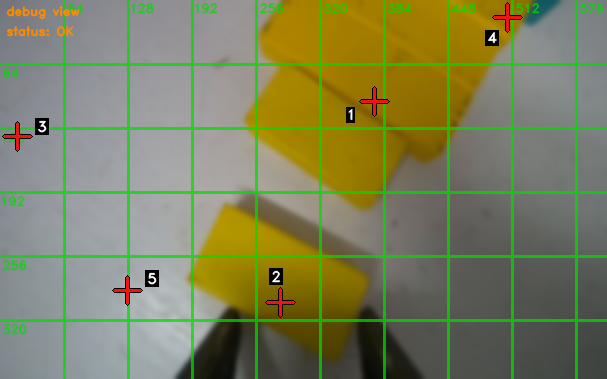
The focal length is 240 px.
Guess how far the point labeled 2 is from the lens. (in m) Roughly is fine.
0.09 metres
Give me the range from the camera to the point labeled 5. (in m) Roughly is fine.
0.10 metres
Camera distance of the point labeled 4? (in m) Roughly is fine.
0.11 metres
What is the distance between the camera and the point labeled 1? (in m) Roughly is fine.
0.10 metres
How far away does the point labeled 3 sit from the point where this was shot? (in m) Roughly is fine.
0.11 metres
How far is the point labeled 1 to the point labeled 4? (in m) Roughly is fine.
0.07 metres
